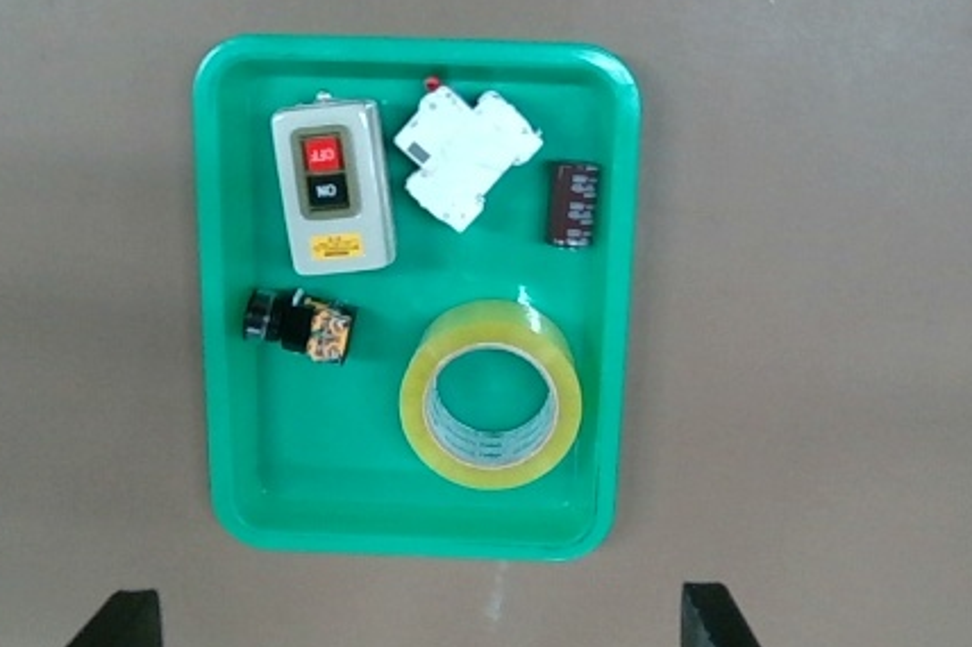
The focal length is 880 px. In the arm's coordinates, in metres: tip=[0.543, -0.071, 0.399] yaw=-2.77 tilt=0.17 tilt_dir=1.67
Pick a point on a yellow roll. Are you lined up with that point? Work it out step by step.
Yellow roll: at (466, 455)
Where the gripper would land: (493, 212)
Gap right in the image ~ -0.019 m
Gap up in the image ~ -0.147 m
Image right, in the arm's axes = (cos(yaw), sin(yaw)) = (cos(-2.77), sin(-2.77)) = (-0.932, -0.363)
Image up, in the arm's axes = (-sin(yaw), cos(yaw)) = (0.363, -0.932)
Move = gap right * image right + gap up * image up = -0.019 * (-0.932, -0.363) + (-0.147) * (0.363, -0.932) = (-0.036, 0.144) m
Target = tip + move = (0.543, -0.071) + (-0.036, 0.144) = (0.507, 0.073) m
Distance to move = sqrt((-0.036)**2 + 0.144**2) = 0.148 m
Lined up (within 0.02 m)? 0.148 >= 0.02, so no
